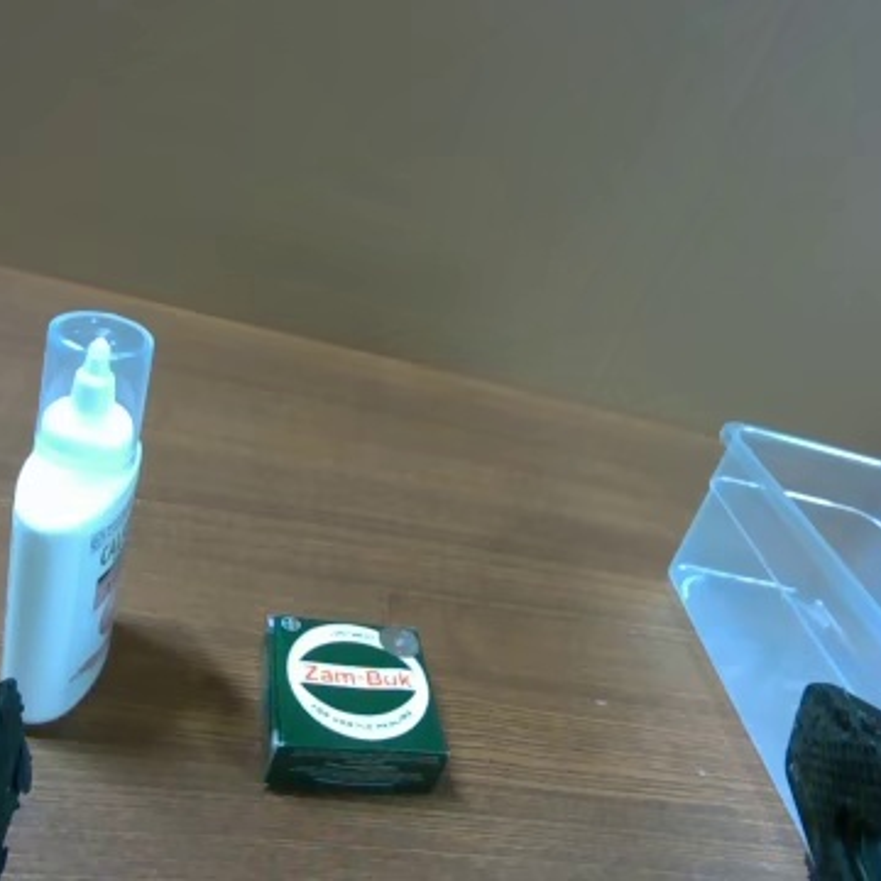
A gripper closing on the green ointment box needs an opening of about 6.2 centimetres.
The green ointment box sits 29.4 centimetres from the camera.
